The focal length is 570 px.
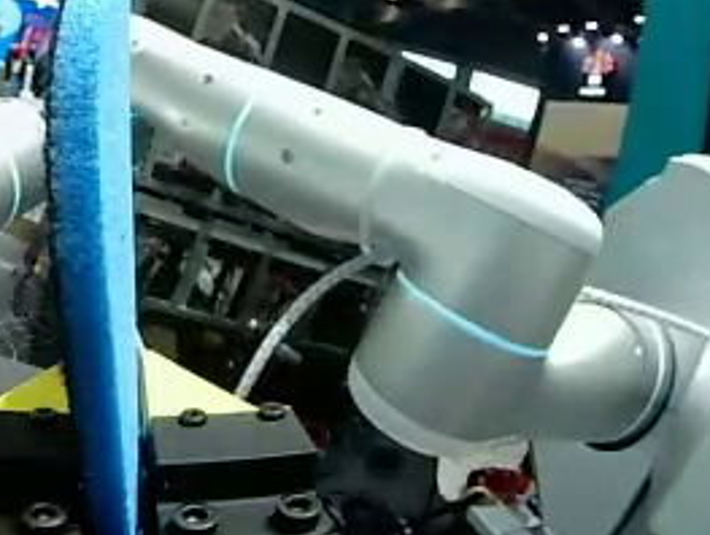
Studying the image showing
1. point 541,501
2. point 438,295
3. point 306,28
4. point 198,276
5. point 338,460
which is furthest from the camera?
point 338,460

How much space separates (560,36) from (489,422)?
8127 millimetres

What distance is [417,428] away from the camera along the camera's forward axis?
35.5 centimetres

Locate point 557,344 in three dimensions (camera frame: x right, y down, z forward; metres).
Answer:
(0.148, 0.059, 0.390)

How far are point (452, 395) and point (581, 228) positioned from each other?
4.87 inches

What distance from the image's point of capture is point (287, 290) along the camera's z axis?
2.61 metres

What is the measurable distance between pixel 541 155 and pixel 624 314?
7655 mm

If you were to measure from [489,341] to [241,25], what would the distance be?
2.09 metres

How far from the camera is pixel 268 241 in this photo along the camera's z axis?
95.48 inches

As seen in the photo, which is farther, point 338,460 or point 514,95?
point 514,95

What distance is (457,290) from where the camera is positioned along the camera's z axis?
1.107 ft

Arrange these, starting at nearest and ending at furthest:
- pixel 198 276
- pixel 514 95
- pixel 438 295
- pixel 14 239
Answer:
pixel 438 295 < pixel 198 276 < pixel 14 239 < pixel 514 95

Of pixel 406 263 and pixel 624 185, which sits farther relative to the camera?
pixel 624 185

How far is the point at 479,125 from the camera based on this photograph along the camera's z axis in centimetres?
271.5

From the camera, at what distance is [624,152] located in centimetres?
248.5

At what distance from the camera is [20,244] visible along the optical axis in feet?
11.06

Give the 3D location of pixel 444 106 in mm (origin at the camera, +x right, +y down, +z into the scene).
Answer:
(442, -715, 2603)

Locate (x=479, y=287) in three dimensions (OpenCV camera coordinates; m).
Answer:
(0.074, 0.014, 0.333)

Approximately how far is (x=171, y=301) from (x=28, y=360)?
2.210 ft

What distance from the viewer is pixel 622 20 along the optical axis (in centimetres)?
679.4

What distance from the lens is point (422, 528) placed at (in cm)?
224.4

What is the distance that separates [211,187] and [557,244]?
2108mm

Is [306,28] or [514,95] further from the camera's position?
[514,95]
